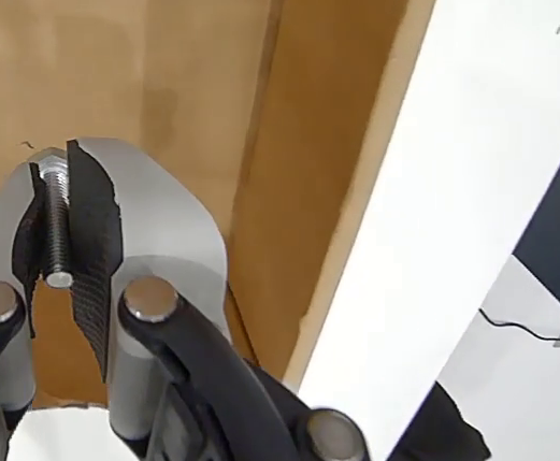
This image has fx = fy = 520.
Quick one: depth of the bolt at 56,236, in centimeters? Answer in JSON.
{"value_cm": 11.4}
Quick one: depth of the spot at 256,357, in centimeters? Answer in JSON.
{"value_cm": 20.8}
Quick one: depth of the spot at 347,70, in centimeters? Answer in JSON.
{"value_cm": 13.7}
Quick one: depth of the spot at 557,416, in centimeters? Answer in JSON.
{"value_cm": 218.2}
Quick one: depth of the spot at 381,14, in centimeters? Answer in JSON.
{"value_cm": 12.2}
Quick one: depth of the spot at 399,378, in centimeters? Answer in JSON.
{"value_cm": 34.2}
